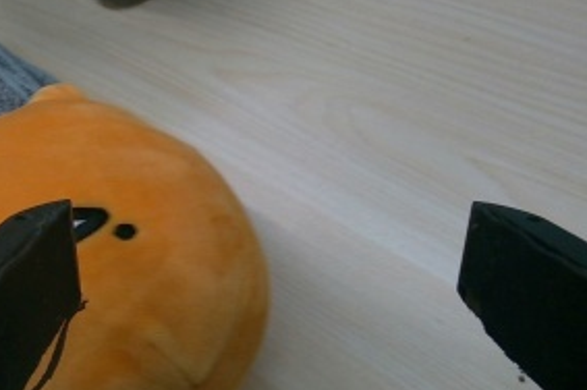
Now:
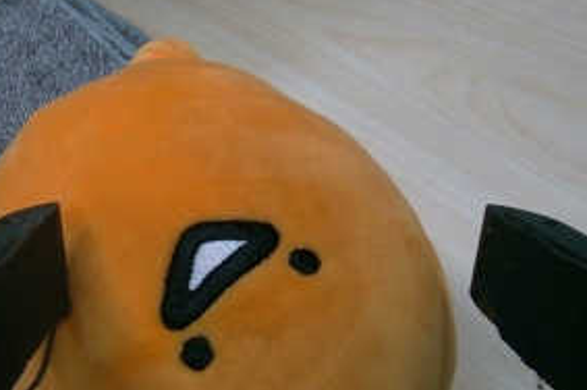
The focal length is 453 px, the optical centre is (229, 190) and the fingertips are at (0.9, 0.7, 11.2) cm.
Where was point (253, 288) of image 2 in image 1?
[83, 250]
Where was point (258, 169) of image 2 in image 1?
[99, 172]
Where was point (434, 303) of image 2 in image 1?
[232, 260]
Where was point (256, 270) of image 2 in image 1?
[86, 239]
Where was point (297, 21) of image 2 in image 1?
[188, 63]
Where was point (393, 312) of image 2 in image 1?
[190, 263]
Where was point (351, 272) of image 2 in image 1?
[159, 237]
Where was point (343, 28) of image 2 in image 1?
[226, 66]
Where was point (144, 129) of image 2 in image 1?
[18, 151]
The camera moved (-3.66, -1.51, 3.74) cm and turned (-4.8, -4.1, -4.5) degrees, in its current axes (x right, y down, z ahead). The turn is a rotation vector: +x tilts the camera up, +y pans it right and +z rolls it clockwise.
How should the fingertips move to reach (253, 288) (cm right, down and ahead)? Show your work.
In image 1: (83, 250)
Lens distortion: small
Without the rotation = (83, 250) rotated by (4.8, 4.1, 4.5) degrees = (116, 201)
Shift in x = 116 - 253 = -137 px
Pixels from centre = 116 - 229 = -113 px
Depth = (focal length × move right - pixels from centre × move ahead) / shift = (453 × (-3.66) - (-113) × 3.74) / (-137) = (-1657.98 - (-422.62)) / (-137) = -1235.36 / (-137) = 9.0 cm
Right of the camera = (x - centre x) × depth / focal length = (253 - 229) × 9.0 / 453 = 0.5 cm
Down from the camera = (y - centre y) × depth / focal length = (288 - 190) × 9.0 / 453 = 1.9 cm
Offset = (right, down, depth) - fingertips = (0.5, 1.9, 9.0) - (0.9, 0.7, 11.2) = (-0.4, 1.2, -2.2) cm
Would closing now pinch that exact spot? yes
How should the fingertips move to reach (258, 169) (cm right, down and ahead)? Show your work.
In image 1: (99, 172)
Lens distortion: small
Without the rotation = (99, 172) rotated by (4.8, 4.1, 4.5) degrees = (136, 126)
Shift in x = 136 - 258 = -122 px
Pixels from centre = 136 - 229 = -93 px
Depth = (focal length × move right - pixels from centre × move ahead) / shift = (453 × (-3.66) - (-93) × 3.74) / (-122) = (-1657.98 - (-347.82)) / (-122) = -1310.16 / (-122) = 10.7 cm
Right of the camera = (x - centre x) × depth / focal length = (258 - 229) × 10.7 / 453 = 0.7 cm
Down from the camera = (y - centre y) × depth / focal length = (169 - 190) × 10.7 / 453 = -0.5 cm
Offset = (right, down, depth) - fingertips = (0.7, -0.5, 10.7) - (0.9, 0.7, 11.2) = (-0.2, -1.2, -0.5) cm
Would closing now pinch that exact spot? maybe
